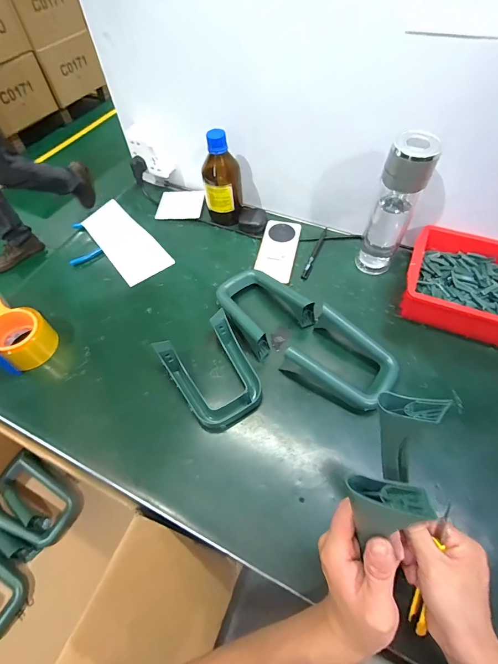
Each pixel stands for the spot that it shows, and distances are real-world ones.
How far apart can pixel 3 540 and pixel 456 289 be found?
0.963m

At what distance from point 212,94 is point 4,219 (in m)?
1.425

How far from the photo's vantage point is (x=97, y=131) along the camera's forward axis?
6.665 feet

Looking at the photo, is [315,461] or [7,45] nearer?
[315,461]

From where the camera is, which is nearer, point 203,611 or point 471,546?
point 471,546

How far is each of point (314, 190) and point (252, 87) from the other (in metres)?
0.215

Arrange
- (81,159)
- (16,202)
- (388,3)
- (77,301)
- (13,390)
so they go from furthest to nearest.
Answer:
(81,159) > (16,202) > (77,301) > (13,390) > (388,3)

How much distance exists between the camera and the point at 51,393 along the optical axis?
539mm

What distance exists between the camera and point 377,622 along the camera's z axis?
0.251 metres

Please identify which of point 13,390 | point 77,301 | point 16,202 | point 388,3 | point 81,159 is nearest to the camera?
point 388,3

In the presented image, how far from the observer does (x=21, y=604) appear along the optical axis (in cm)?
59.0

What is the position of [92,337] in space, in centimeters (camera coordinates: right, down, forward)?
(-28.3, 0.9, 59.2)

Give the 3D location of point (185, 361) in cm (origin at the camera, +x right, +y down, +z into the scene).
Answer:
(-10.9, 5.0, 55.7)

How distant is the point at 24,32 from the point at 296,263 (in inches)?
100.32

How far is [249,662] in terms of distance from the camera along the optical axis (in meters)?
0.287

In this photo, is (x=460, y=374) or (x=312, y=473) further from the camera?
(x=460, y=374)

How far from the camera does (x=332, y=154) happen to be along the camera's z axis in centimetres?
61.5

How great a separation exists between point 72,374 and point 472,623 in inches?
23.33

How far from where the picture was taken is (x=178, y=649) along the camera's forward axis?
434mm

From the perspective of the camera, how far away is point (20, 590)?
597mm

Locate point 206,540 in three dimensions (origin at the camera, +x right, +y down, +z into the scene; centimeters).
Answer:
(-5.4, 26.6, 41.8)

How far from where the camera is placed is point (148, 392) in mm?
529

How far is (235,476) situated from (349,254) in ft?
1.560
